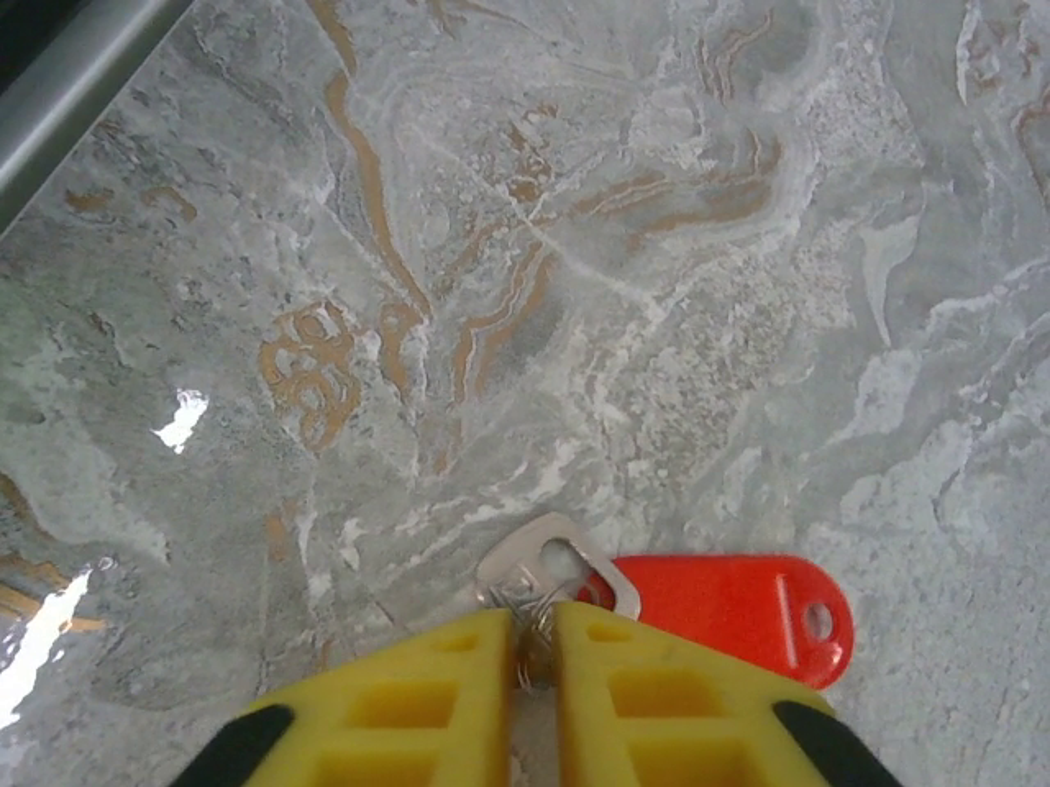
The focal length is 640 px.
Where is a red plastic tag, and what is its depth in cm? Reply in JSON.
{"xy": [771, 610], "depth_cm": 10.7}
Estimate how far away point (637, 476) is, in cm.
11.4
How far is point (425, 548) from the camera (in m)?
0.10
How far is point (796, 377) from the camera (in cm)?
12.9
